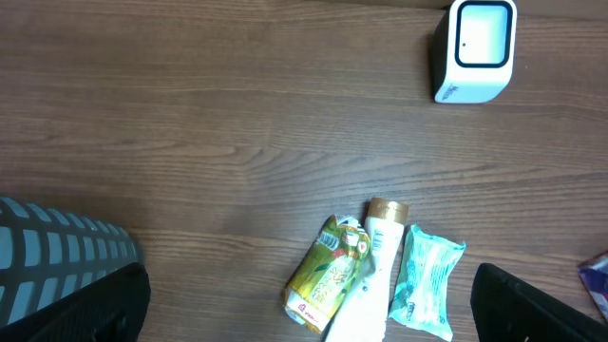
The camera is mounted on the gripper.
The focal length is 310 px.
If the robot picked up the white barcode scanner seen at (473, 38), which horizontal direction would it need to carry it to reach the packet seen at (321, 281)?
Left.
On the screen, to get to the packet seen at (321, 281), which vertical direction does the gold cap seen at (385, 209) need to take?
Down.
Is the packet seen at (321, 281) too wide for a parallel gripper with a 1 inch stroke? Write 1 for yes and 0 for no.
1
is the gold cap seen at (385, 209) down or up from the white barcode scanner seen at (473, 38) in the photo? one word answer
Down.
